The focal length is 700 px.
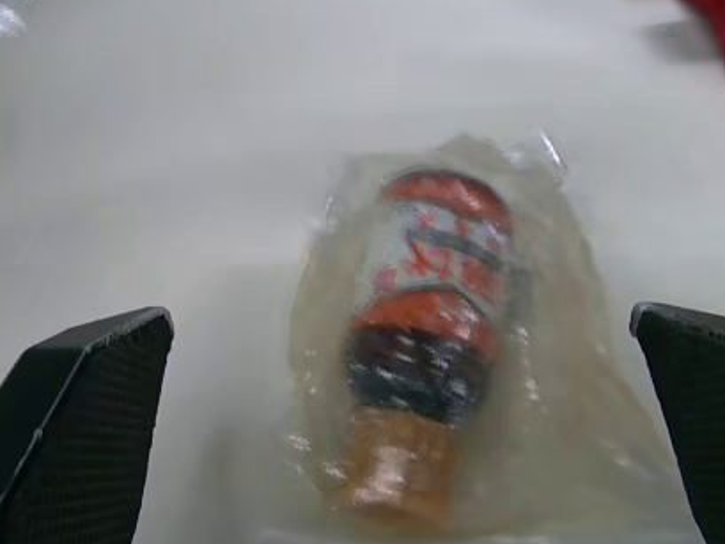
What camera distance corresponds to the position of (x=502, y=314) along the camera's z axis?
5.82 inches

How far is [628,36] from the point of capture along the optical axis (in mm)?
234

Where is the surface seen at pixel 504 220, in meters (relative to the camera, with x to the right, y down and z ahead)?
(0.032, -0.011, 0.158)

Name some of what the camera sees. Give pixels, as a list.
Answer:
- clear bag (415,348)

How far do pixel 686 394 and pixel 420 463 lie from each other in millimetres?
49

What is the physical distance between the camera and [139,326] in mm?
87

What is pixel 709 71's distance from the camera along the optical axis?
0.229 m

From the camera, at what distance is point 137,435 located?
8.3cm

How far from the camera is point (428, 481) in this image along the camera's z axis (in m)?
0.123

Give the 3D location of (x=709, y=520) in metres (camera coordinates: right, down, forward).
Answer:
(0.042, 0.030, 0.084)

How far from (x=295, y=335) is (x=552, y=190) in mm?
81

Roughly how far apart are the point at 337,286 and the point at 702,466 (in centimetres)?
9.4

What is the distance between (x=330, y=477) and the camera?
0.446 feet

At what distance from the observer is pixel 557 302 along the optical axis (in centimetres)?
15.9

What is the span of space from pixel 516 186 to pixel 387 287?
6.4 cm
